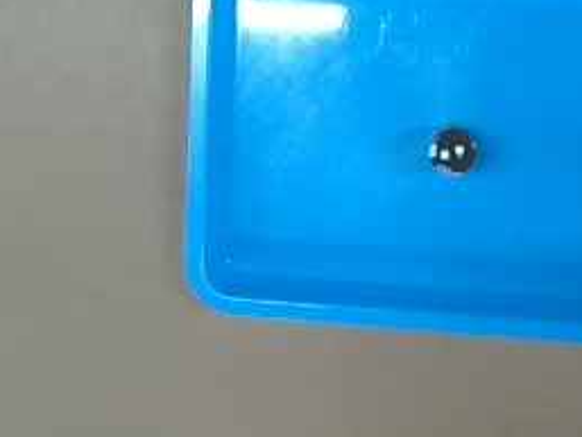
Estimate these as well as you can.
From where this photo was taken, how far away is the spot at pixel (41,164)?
65.5 centimeters.
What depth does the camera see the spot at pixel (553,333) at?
59.5 centimeters.
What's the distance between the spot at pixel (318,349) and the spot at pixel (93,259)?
17.8 centimeters.
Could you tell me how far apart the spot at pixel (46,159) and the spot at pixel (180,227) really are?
10.9 centimeters.
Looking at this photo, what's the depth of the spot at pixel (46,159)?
65.4 centimeters.
